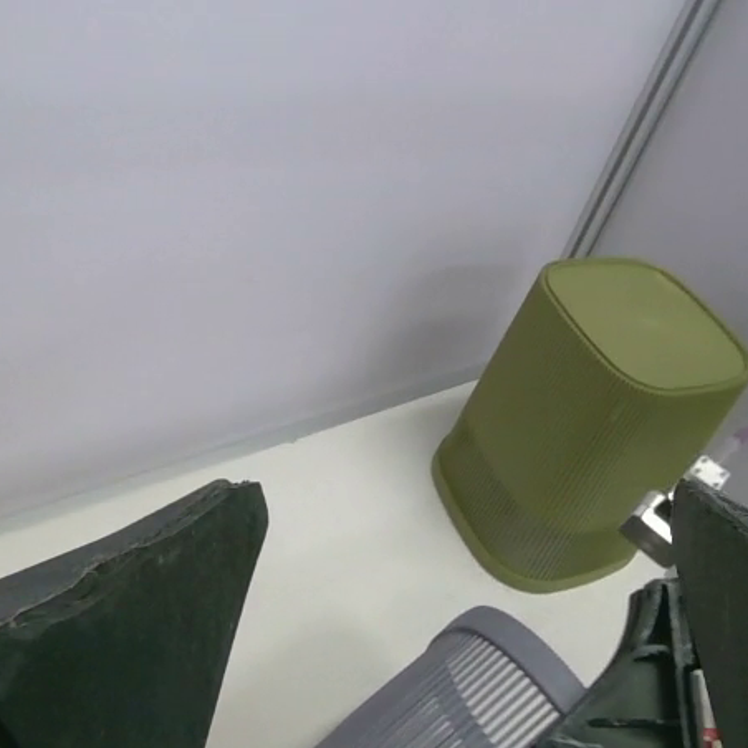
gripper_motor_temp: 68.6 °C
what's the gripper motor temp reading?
The gripper motor temperature reads 68.6 °C.
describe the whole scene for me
A wrist camera looks down at a white surface against pale wall panels, with dark gripper fingers at the lower left and right. An olive green ribbed container stands upside down or closed-end up on the right, and a grey ribbed object is partly cut off at the bottom. A small shiny metal piece shows by the right finger.
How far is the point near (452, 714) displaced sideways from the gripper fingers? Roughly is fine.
For the point near (452, 714): 0.01 meters to the left.
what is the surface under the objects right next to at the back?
a pale wall panel
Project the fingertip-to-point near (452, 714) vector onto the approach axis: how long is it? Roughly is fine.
I'd say 0.05 meters.
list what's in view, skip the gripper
green ribbed container, grey ribbed object, metal clip-like piece, white surface, pale wall panels
